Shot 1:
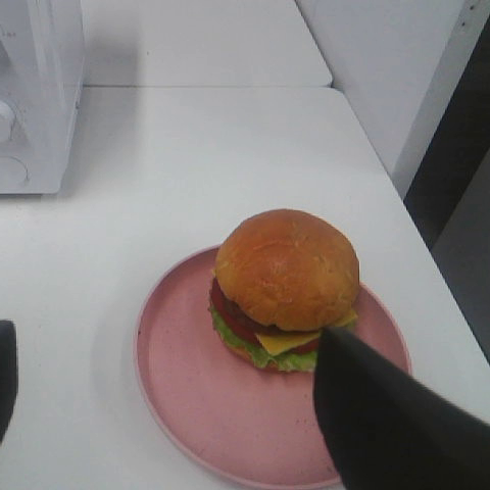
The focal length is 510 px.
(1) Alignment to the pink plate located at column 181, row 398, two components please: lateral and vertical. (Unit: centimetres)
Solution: 1 cm right, then 18 cm down
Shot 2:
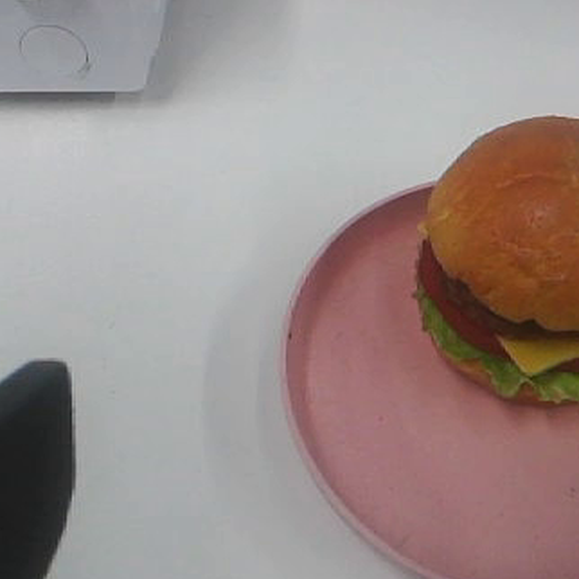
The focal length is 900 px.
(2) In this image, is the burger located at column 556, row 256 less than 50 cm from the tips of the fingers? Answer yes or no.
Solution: yes
